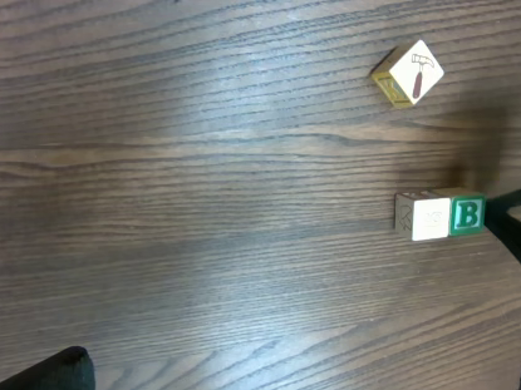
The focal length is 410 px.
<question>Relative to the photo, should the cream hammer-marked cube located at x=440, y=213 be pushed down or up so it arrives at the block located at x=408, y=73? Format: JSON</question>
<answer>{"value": "up"}</answer>
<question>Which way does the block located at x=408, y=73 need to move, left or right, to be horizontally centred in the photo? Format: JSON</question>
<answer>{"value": "left"}</answer>
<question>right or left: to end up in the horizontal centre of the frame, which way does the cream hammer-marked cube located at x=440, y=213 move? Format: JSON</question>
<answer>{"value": "left"}</answer>
